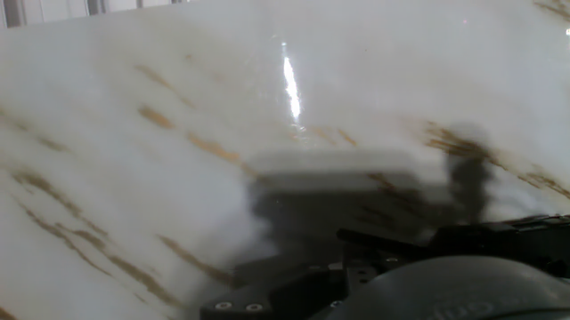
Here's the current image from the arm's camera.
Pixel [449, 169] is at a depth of 9.1 inches.
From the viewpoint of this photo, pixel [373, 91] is 8.9 inches away.
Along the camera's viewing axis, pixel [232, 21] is 8.7 inches out.
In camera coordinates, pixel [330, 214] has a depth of 9.0 inches.
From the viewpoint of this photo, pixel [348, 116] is 8.9 inches away.
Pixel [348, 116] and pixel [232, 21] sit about 3.3 inches from each other.
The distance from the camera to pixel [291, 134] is 8.9 inches.
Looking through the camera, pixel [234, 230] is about 8.9 inches away.
